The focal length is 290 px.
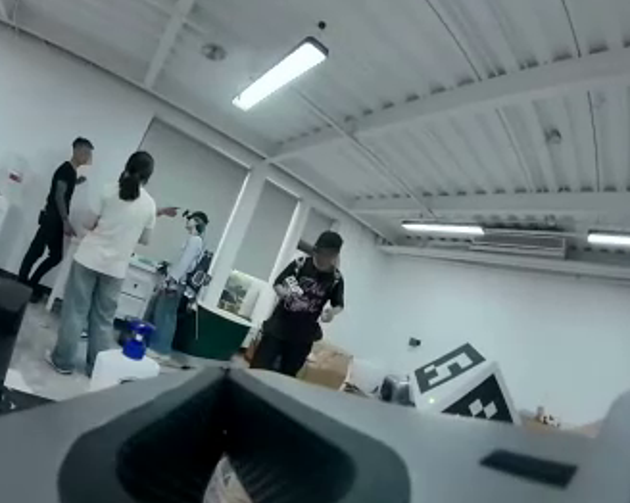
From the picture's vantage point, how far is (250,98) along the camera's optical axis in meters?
2.342

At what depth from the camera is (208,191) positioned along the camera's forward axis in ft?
11.850

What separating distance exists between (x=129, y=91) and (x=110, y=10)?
1.065 metres

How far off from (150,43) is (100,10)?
0.606m

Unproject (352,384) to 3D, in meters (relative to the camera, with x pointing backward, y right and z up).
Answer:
(-4.118, 0.595, -1.890)

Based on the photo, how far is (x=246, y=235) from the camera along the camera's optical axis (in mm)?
4048

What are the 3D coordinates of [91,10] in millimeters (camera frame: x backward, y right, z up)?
(-1666, -1952, 2362)

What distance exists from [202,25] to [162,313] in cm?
264.3

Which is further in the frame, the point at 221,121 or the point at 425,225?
the point at 425,225

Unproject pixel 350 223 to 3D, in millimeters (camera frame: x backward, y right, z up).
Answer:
(-5012, 603, 462)

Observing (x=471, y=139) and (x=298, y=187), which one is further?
(x=298, y=187)

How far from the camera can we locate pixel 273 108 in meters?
3.020

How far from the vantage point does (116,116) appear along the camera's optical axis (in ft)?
8.476

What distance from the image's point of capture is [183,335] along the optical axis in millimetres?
2771

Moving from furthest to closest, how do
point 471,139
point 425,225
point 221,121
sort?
point 425,225 → point 221,121 → point 471,139

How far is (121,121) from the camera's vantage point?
2.648 meters

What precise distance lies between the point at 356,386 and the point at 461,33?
13.995 feet

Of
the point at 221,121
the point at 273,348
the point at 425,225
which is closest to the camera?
the point at 273,348

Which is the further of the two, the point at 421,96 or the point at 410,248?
the point at 410,248

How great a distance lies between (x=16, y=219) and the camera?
1939mm

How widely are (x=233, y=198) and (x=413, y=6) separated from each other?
308.7 cm

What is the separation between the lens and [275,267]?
4414 mm

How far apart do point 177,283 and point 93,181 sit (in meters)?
1.615
